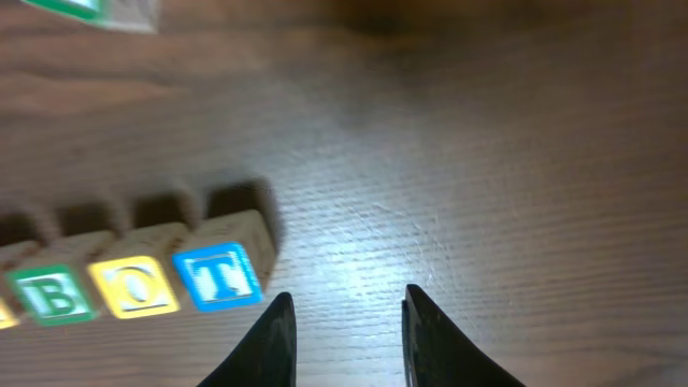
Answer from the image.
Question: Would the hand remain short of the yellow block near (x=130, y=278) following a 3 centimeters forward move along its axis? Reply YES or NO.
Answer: YES

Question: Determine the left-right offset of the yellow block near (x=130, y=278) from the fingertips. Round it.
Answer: left: 9 centimeters

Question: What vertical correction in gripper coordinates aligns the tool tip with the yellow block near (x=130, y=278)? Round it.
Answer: down: 2 centimeters

